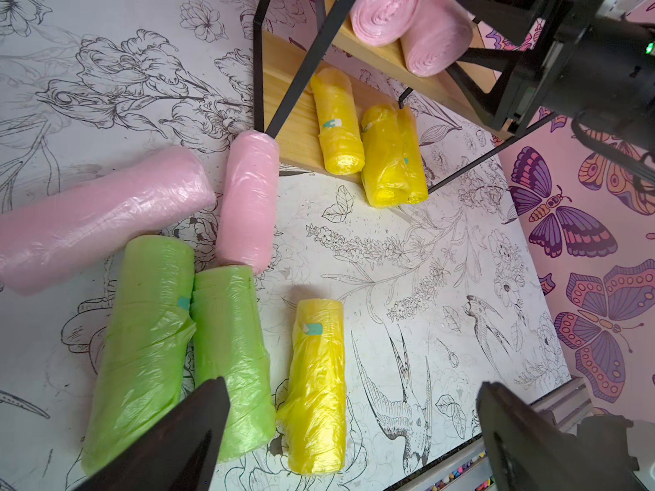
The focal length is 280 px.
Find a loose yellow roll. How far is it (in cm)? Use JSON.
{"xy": [315, 383], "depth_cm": 25.0}
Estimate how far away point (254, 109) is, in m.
0.344
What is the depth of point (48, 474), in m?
0.176
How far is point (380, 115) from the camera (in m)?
0.416
